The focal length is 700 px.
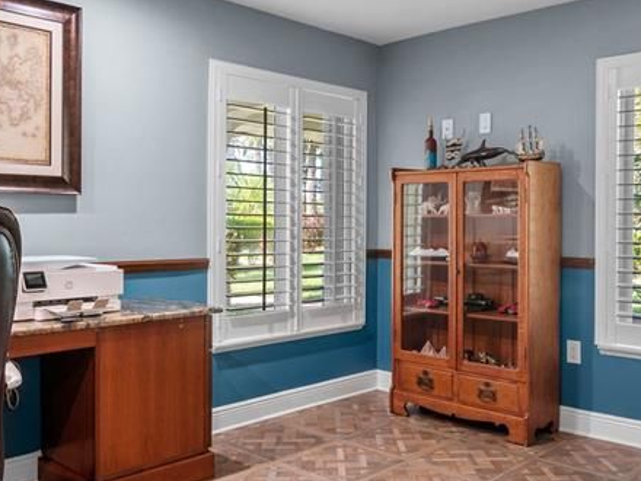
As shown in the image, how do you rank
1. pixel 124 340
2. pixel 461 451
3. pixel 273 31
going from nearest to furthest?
pixel 124 340, pixel 461 451, pixel 273 31

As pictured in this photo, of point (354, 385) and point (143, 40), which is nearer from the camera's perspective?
point (143, 40)

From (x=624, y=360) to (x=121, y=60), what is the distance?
10.4ft

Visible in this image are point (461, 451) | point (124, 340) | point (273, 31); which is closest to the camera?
point (124, 340)

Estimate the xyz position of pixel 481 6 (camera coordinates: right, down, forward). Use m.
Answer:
(0.99, -1.44, 4.22)

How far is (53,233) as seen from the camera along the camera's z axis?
3439 mm

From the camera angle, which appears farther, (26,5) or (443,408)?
(443,408)

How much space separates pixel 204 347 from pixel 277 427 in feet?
3.58

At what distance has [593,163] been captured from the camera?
157 inches

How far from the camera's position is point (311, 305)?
15.3 feet

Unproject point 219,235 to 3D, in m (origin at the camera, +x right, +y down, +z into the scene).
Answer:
(-0.58, -0.03, 4.10)

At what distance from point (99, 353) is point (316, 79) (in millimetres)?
2477

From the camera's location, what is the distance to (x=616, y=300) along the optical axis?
3884 millimetres

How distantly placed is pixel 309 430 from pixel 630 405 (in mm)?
1806

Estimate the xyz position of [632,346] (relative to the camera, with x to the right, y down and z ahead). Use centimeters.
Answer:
(173, 58, 383)

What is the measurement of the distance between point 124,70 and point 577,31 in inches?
102

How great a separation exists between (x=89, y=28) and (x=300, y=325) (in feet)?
7.14

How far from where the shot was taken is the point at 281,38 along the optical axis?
4.47 meters

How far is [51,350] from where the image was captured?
2.81 meters

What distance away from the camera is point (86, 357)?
3016 mm

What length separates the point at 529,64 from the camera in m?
4.29

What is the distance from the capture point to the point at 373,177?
5.14 metres

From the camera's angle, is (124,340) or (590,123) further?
(590,123)
